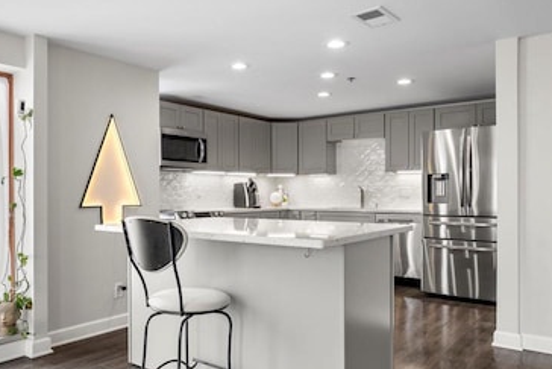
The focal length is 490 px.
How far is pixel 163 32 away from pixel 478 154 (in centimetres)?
350

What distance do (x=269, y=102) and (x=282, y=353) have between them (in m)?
4.27

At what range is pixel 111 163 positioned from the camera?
4127 millimetres

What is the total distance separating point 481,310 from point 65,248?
4.02 meters

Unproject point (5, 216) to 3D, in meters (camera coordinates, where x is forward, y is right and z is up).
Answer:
(3.52, -2.06, -0.24)

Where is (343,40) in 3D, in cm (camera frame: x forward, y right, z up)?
(380, 50, 110)

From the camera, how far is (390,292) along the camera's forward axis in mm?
2916

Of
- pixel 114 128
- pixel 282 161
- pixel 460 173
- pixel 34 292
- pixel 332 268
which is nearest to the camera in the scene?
pixel 332 268

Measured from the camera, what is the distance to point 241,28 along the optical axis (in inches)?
137

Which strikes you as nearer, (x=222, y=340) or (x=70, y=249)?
(x=222, y=340)

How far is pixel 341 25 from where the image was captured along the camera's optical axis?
11.4 feet

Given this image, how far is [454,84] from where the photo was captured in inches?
214

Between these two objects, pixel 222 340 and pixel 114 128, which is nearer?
pixel 222 340

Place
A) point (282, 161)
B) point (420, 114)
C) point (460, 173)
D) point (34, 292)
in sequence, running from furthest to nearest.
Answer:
point (282, 161), point (420, 114), point (460, 173), point (34, 292)

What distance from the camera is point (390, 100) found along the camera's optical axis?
6.31 meters

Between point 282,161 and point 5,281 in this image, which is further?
point 282,161

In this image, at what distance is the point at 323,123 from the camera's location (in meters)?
7.40

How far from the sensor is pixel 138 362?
10.5ft

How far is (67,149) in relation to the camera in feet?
12.4

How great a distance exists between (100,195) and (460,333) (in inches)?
128

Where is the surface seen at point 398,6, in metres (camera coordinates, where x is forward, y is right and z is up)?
(3.14, 0.75, 1.11)

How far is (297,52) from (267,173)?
365 centimetres

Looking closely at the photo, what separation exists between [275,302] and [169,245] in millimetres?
683
